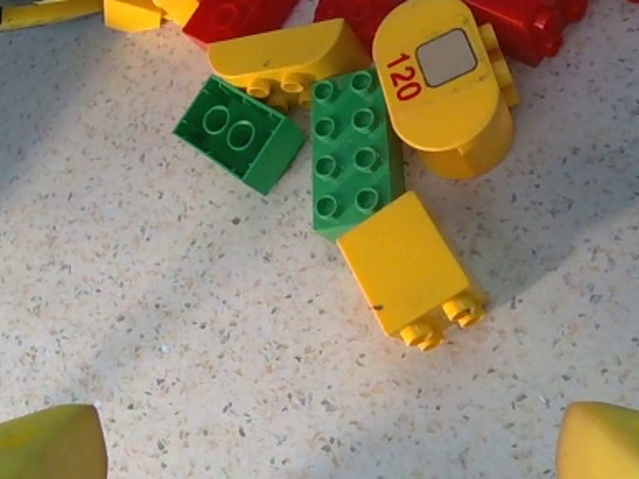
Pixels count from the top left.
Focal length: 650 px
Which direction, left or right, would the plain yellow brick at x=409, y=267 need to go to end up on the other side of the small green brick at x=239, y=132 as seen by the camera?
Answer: left
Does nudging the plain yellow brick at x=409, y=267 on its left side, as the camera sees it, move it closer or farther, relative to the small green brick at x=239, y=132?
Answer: farther
